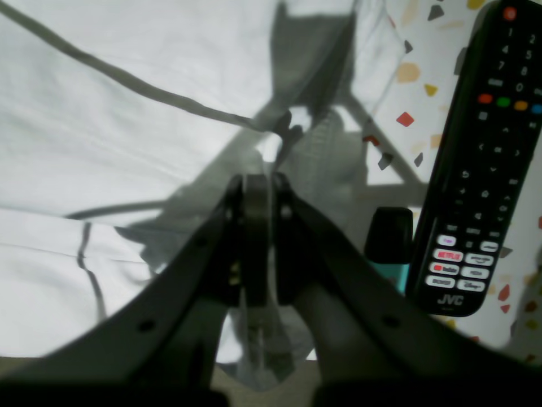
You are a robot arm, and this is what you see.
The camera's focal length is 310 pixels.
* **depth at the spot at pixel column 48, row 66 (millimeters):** 154
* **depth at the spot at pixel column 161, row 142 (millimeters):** 170
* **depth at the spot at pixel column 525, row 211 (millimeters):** 190
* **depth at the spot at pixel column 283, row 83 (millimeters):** 166
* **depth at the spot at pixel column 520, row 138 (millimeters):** 167
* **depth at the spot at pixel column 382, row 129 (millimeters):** 177
